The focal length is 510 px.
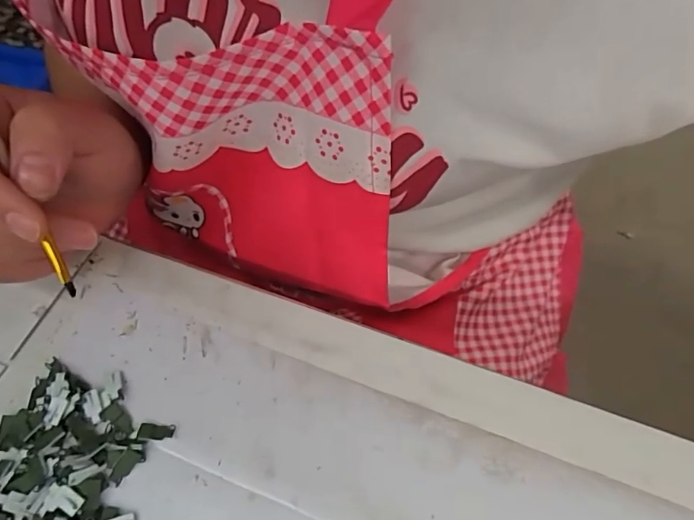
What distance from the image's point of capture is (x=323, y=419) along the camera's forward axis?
0.207 metres

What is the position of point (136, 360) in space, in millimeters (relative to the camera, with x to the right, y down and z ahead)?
(-94, 45, 223)

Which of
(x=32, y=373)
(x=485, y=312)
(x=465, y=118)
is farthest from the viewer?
(x=485, y=312)

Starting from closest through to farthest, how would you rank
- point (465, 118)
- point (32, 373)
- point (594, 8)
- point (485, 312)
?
point (594, 8), point (465, 118), point (32, 373), point (485, 312)

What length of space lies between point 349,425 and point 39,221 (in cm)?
14.1

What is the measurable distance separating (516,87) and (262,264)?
0.160m

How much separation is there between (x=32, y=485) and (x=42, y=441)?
0.054 feet

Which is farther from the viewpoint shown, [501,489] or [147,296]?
[147,296]

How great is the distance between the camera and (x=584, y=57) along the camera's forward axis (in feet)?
0.550

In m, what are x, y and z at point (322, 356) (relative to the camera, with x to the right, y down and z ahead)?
(-0.011, 0.042, 0.221)

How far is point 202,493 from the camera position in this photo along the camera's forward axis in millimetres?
195

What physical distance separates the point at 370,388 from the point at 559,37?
0.147m

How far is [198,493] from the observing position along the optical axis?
7.66 inches

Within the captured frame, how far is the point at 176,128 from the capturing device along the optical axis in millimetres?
211

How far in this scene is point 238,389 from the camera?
0.706 ft

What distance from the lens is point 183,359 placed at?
22.3cm

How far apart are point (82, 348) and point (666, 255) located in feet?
4.085

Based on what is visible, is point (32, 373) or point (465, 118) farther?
point (32, 373)

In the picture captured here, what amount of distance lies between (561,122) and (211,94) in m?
0.131

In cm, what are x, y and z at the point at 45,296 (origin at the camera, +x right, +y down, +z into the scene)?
(-14.6, 1.8, 24.0)

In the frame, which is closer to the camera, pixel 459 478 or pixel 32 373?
pixel 459 478

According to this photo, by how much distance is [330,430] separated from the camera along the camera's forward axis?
0.205 metres

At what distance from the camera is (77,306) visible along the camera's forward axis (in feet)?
0.785
